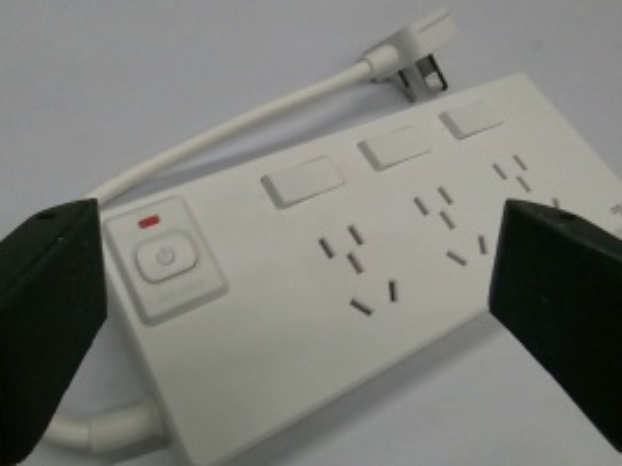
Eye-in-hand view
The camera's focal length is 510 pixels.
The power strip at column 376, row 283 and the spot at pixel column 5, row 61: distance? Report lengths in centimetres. The Euclidean distance from the power strip at column 376, row 283 to the spot at pixel column 5, row 61 measures 18.1cm.
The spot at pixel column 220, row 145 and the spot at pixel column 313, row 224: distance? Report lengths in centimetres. The Euclidean distance from the spot at pixel column 220, row 145 to the spot at pixel column 313, row 224 measures 6.4cm.
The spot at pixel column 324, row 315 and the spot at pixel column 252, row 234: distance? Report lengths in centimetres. The Euclidean distance from the spot at pixel column 324, row 315 to the spot at pixel column 252, row 234 measures 3.6cm.
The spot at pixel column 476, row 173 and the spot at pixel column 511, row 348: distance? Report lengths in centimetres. The Euclidean distance from the spot at pixel column 476, row 173 to the spot at pixel column 511, row 348 measures 7.2cm.
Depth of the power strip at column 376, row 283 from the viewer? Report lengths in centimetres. The power strip at column 376, row 283 has a depth from the camera of 17.7cm.
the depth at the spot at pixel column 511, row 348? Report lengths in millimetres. In this image, the depth of the spot at pixel column 511, row 348 is roughly 211mm.
